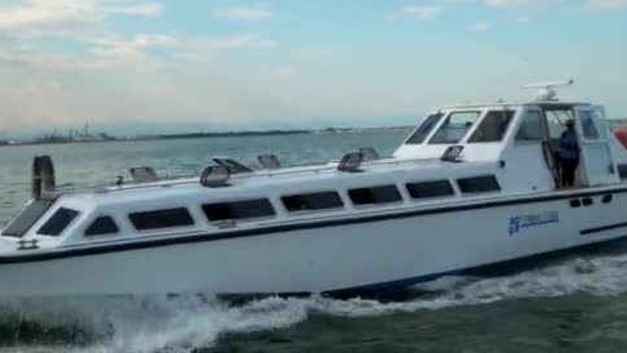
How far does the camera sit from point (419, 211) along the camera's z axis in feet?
37.8

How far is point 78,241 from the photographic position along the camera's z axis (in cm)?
936

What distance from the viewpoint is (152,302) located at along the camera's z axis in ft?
31.7

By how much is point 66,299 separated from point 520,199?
7333mm

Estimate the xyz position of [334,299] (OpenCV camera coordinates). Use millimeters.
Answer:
(304, 1755, 10945)

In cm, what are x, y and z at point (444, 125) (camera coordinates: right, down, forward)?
(251, -98, 1468)

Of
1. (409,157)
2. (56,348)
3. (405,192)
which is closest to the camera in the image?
(56,348)

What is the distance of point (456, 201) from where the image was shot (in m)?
12.0

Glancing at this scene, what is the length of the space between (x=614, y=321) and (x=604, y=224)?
4.35 meters

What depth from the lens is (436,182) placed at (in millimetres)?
12199

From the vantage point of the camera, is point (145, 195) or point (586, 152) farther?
point (586, 152)

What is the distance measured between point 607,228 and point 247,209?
24.3 ft

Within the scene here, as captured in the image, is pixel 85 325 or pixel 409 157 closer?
pixel 85 325

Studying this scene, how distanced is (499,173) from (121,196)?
6.27 metres

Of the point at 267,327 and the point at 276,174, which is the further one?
the point at 276,174

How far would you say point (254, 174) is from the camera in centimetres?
1180

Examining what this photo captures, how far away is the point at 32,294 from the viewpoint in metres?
9.10

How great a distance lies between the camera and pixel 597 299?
441 inches

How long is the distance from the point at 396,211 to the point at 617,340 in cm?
352

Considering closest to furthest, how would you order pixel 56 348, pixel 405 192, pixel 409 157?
1. pixel 56 348
2. pixel 405 192
3. pixel 409 157

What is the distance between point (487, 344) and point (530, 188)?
4473 mm

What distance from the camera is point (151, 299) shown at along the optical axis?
9634mm

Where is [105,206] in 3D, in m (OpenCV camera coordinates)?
(-2.61, 0.38, 9.71)
